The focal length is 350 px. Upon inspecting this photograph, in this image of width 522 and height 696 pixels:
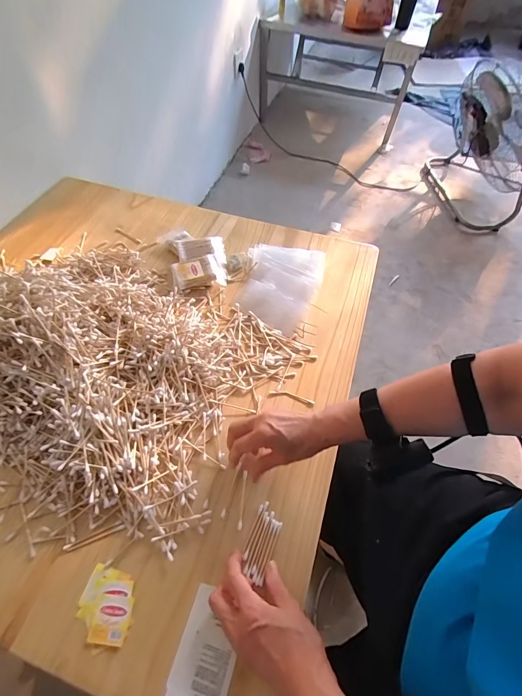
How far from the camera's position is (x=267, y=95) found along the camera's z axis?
193.2 centimetres

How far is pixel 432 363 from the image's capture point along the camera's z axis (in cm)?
111.9

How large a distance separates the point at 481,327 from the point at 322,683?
1207 millimetres

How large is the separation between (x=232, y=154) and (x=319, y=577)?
183.7 centimetres

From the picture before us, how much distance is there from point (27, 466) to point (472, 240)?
63.21 inches

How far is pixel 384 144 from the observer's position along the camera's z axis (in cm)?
176.0

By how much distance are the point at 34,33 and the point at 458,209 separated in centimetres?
181.0

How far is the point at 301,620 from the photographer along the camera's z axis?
0.348 metres

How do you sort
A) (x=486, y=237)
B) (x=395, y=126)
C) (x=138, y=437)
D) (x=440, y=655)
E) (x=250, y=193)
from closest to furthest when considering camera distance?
(x=440, y=655)
(x=138, y=437)
(x=486, y=237)
(x=250, y=193)
(x=395, y=126)

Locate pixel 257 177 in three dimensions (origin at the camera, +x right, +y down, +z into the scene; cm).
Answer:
(-1.6, -82.1, 168.9)

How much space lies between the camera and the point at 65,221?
74.5 centimetres

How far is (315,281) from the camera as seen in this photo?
62.6cm

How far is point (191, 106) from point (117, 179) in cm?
52.3

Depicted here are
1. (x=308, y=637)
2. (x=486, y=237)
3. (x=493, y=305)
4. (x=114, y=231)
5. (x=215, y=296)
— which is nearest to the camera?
(x=308, y=637)

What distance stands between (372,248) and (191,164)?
4.636 ft

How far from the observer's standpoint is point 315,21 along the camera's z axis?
1.710 meters

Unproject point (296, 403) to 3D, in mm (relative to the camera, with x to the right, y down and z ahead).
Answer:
(54, 84, 527)

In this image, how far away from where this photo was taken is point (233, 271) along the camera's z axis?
67.1cm

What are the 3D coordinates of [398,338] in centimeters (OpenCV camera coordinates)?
(46.5, -3.3, 118.1)

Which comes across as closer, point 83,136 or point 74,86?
point 74,86

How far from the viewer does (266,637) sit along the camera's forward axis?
332mm

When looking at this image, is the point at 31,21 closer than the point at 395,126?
Yes
